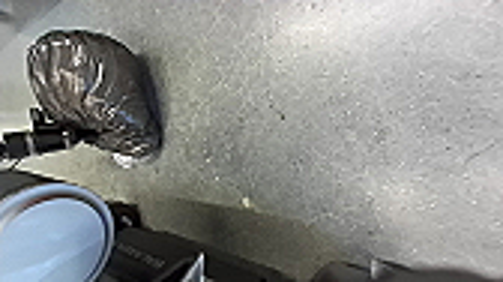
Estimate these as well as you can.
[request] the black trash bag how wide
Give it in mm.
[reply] 199 millimeters.
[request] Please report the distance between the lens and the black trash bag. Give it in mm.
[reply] 509 millimeters.
